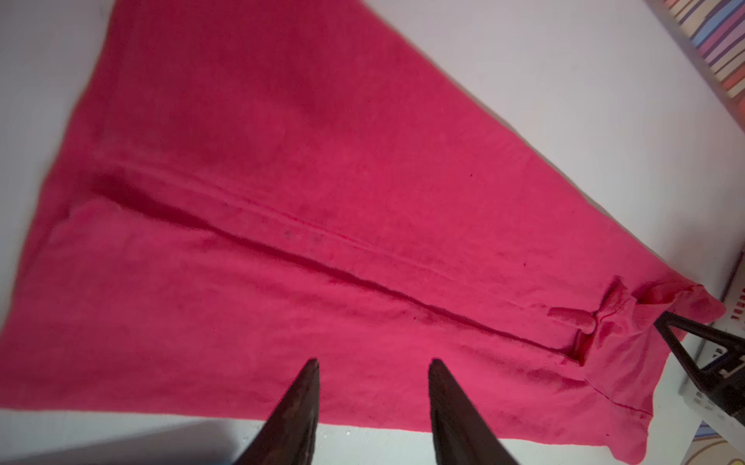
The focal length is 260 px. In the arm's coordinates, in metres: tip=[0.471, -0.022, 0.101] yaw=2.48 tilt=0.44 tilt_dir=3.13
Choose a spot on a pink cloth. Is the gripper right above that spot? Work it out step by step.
Pink cloth: at (291, 204)
Spot straight below the gripper: (324, 282)
Gap right in the picture ≈ -0.019 m
Gap up in the picture ≈ 0.050 m
Picture right, in the arm's axes = (cos(yaw), sin(yaw)) = (cos(2.48), sin(2.48)) = (-0.789, 0.614)
Picture up, in the arm's axes = (-sin(yaw), cos(yaw)) = (-0.614, -0.789)
Move = gap right × picture right + gap up × picture up = -0.019 × (-0.789, 0.614) + 0.050 × (-0.614, -0.789) = (-0.016, -0.051) m
Goal = tip + move = (0.471, -0.022) + (-0.016, -0.051) = (0.455, -0.073) m
Length of the move = √((-0.016)² + (-0.051)²) = 0.053 m
Lined up (within 0.02 m)? 0.053 ≥ 0.02, so no
